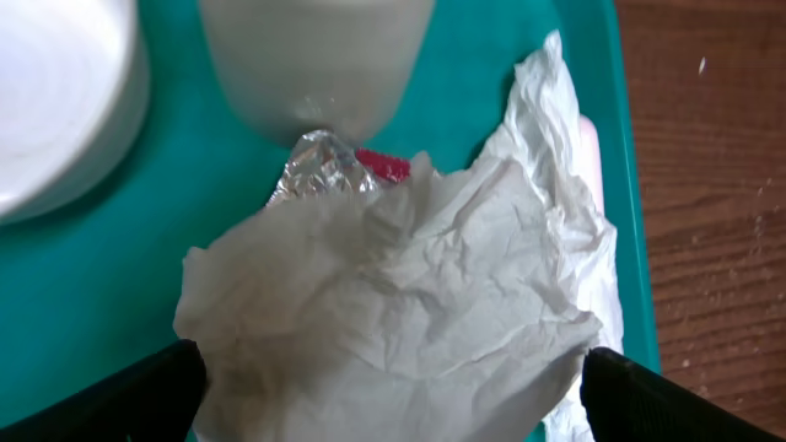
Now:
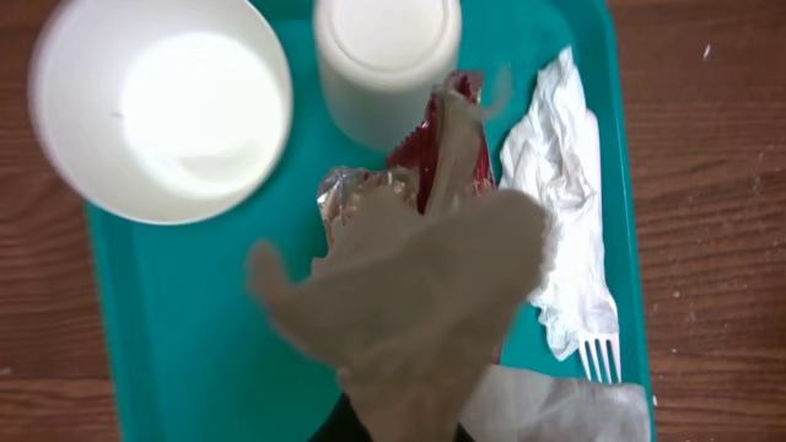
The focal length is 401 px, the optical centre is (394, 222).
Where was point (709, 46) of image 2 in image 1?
[704, 59]
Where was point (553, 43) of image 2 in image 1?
[536, 29]
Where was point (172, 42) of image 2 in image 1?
out of view
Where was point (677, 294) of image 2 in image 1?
[686, 362]
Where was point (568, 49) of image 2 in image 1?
[555, 35]
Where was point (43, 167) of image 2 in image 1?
out of view
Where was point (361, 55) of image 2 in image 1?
out of view
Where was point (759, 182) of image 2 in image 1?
[761, 222]
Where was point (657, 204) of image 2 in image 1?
[660, 246]
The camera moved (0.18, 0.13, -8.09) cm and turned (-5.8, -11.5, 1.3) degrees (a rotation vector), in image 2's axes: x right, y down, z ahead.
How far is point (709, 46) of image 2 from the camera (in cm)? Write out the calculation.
Match in image 1: (704, 59)
Lens distortion: small
Corrected for the turn = (704, 59) rotated by (5.8, 11.5, -1.3) degrees = (878, -43)
Disparity in x = 878 − 709 = 169 px
Pixels from centre = 878 − 394 = 484 px
Depth = (focal length × move right − pixels from centre × move ahead) / disparity = (401 × 0.18 − 484 × (-8.09)) / 169 = (72.18 − (-3915.56)) / 169 = 3987.74 / 169 = 23.6 cm
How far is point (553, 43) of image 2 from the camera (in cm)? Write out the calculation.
Match in image 1: (536, 29)
Lens distortion: small
Corrected for the turn = (536, 29) rotated by (5.8, 11.5, -1.3) degrees = (642, -52)
Disparity in y = -52 − 43 = -95 px
Pixels from centre = -52 − 222 = -274 px
Depth = (focal length × move down − pixels from centre × move ahead) / disparity = (401 × 0.13 − (-274) × (-8.09)) / (-95) = (52.13 − 2216.66) / (-95) = -2164.53 / (-95) = 22.8 cm
